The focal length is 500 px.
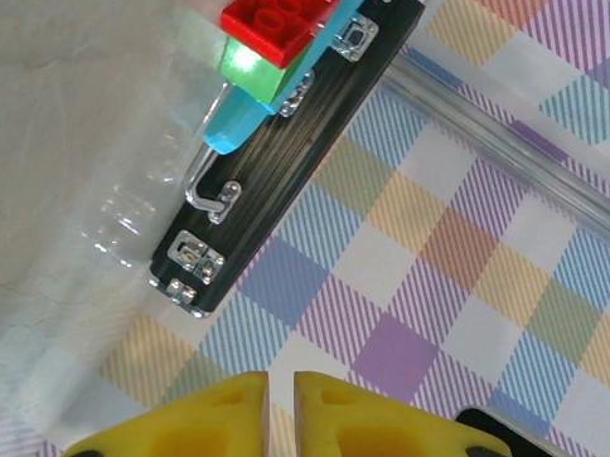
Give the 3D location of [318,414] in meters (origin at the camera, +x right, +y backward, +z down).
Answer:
(0.002, -0.073, 0.027)

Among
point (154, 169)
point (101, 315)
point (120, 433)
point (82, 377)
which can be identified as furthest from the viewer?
point (82, 377)

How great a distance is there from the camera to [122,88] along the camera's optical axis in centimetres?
16.4

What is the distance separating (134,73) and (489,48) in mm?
549

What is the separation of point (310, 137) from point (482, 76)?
1.349ft

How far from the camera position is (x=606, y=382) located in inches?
27.71

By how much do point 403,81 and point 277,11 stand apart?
52.5 cm

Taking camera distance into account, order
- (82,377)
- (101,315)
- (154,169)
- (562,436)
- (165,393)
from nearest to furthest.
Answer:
(154,169) < (101,315) < (82,377) < (165,393) < (562,436)

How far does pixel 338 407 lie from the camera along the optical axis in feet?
0.245

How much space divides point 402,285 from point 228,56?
0.497 metres

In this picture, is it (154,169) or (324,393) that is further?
(154,169)

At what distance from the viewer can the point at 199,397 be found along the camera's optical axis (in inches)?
3.08

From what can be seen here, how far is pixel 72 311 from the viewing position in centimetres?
28.4

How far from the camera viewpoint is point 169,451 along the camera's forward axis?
2.79 inches

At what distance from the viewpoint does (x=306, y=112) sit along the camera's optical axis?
0.330 meters

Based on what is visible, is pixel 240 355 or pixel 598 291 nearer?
pixel 240 355

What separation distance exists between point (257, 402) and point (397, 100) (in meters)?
0.700

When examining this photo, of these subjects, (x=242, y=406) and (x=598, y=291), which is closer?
(x=242, y=406)

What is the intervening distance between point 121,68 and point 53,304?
143mm

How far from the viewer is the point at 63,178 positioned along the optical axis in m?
0.165

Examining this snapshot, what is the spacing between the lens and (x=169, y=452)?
71 mm

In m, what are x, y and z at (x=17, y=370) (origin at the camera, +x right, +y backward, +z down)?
(-0.155, -0.260, 0.077)

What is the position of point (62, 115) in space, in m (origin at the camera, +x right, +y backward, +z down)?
(-0.071, -0.139, -0.033)
